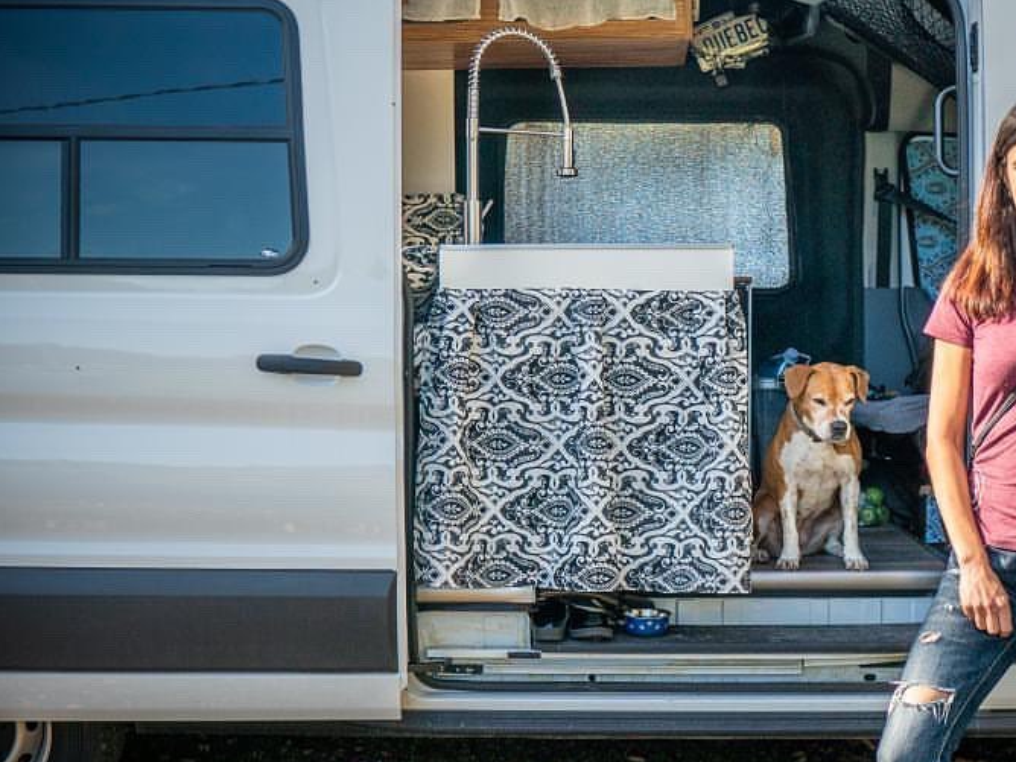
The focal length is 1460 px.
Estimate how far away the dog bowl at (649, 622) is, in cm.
415.6
